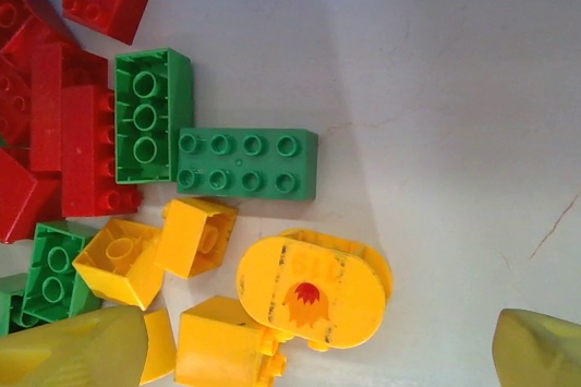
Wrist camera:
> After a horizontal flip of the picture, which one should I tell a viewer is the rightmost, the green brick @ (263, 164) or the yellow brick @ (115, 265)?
the yellow brick
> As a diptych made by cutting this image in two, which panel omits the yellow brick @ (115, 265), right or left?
right
